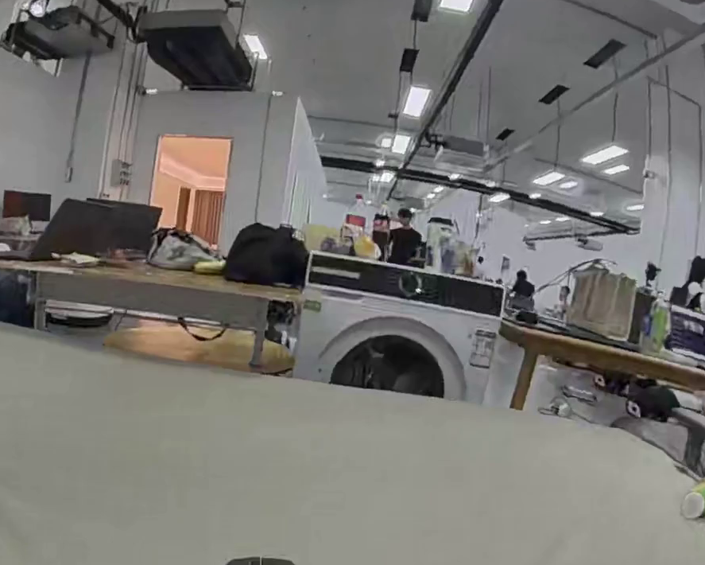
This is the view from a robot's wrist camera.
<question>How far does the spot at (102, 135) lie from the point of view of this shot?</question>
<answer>530.9 centimeters</answer>
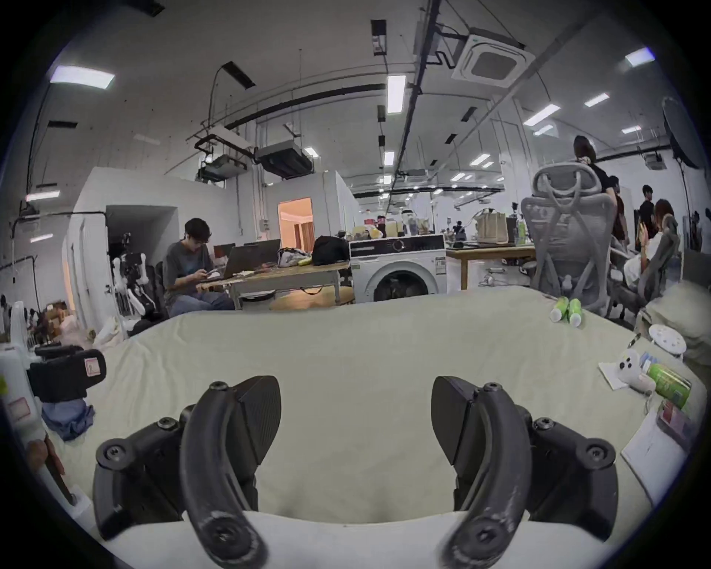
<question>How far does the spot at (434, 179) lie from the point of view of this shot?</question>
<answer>736.9 centimeters</answer>
